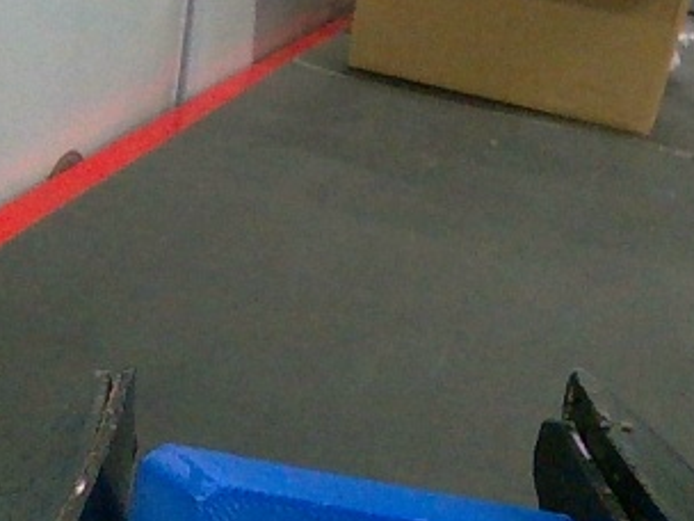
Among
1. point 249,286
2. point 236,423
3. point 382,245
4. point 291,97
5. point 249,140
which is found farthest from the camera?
point 291,97

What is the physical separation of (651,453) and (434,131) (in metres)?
1.149

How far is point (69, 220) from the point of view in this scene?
777 mm

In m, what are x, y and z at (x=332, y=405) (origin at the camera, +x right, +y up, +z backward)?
(-0.011, -0.092, -0.601)

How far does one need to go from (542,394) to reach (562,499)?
58.3 centimetres

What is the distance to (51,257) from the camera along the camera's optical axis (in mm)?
710

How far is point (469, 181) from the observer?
3.452ft

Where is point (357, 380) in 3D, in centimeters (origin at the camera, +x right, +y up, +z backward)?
(0.5, -8.0, -63.2)

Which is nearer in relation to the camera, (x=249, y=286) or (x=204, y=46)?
(x=249, y=286)

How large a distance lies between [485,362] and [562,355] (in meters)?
0.068

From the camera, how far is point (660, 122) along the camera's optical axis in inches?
57.55

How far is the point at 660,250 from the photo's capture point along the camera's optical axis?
958 mm

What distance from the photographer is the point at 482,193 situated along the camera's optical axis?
3.345 feet

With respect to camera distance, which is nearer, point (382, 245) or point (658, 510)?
point (658, 510)

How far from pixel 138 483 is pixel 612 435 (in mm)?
44

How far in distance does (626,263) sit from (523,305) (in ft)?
0.587

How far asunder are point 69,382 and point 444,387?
0.820 feet

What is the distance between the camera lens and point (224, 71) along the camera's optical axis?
1.291m

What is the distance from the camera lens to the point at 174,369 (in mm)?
603

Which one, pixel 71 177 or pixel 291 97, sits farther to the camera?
pixel 291 97

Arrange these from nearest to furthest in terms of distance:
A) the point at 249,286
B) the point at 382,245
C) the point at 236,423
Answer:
the point at 236,423 < the point at 249,286 < the point at 382,245

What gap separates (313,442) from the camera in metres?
0.562

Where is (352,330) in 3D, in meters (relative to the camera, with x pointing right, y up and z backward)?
(0.002, -0.051, -0.693)
